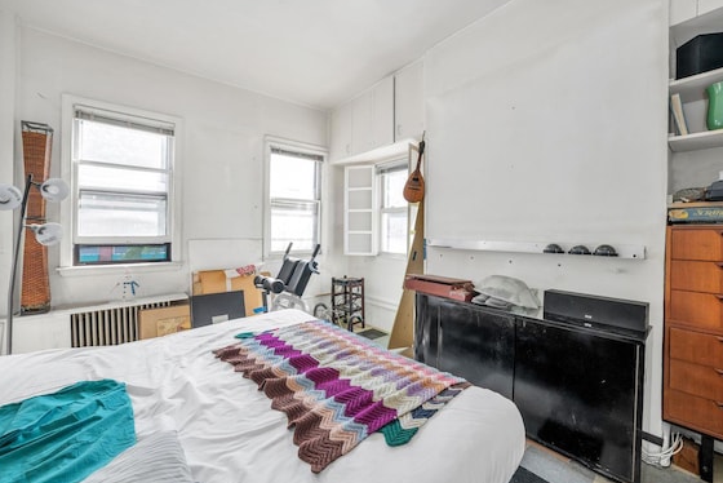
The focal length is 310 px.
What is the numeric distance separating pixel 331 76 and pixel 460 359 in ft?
10.7

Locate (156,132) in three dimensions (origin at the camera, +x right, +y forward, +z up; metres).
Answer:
(-2.24, 3.27, 1.19)

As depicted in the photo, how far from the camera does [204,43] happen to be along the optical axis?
2924 millimetres

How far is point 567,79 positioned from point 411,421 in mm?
2486

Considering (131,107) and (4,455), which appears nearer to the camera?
(4,455)

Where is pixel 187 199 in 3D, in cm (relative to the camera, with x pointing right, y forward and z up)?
(-199, 344, 48)

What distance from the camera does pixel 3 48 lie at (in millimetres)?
2417

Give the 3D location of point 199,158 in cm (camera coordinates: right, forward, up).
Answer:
(-189, 350, 97)

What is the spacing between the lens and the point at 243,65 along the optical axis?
3.32 metres

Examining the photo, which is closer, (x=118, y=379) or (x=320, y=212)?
(x=118, y=379)

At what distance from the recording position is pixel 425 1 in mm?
2515

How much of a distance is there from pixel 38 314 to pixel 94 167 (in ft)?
4.73

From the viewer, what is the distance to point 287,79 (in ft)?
12.0

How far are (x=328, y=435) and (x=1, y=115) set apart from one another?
3.63 meters

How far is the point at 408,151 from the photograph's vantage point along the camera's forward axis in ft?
11.9

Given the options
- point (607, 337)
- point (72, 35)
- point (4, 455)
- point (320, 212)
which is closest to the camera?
point (4, 455)

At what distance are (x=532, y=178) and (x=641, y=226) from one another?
2.37 feet

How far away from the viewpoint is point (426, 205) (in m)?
3.25

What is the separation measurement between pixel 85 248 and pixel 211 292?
1.25 meters

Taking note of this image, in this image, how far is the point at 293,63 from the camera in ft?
10.9

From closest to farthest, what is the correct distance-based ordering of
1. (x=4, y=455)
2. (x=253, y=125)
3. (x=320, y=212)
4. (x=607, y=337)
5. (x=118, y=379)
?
(x=4, y=455), (x=118, y=379), (x=607, y=337), (x=253, y=125), (x=320, y=212)

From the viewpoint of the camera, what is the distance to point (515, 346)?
2114mm

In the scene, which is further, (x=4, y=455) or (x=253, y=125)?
(x=253, y=125)
